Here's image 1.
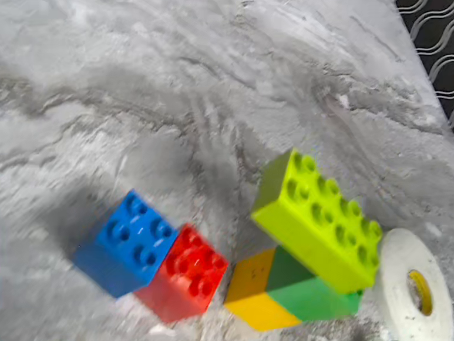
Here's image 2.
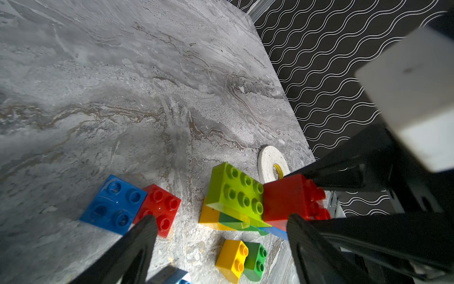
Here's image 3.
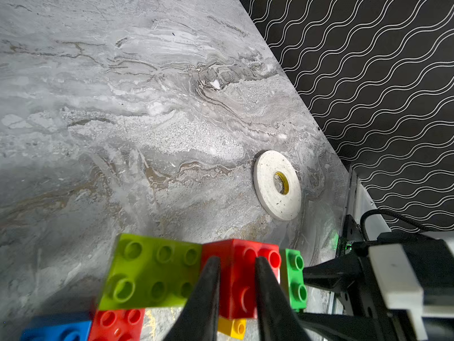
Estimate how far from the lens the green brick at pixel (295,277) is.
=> 5.0 in.
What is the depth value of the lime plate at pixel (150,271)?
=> 3.8 in.
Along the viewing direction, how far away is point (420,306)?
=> 4.7 in.
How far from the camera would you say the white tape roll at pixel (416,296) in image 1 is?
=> 15.4 in.
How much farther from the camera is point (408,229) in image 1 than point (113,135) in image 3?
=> 8.9 in.
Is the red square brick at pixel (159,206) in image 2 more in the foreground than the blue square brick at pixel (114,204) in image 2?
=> No.
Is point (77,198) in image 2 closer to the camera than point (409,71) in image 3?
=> Yes.
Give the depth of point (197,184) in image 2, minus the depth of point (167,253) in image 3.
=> 4.5 in.
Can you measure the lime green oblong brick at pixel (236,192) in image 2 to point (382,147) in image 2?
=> 4.0 in.
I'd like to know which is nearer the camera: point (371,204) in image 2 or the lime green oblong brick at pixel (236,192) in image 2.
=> The lime green oblong brick at pixel (236,192) in image 2.
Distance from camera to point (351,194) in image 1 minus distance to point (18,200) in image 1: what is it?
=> 7.8 in.
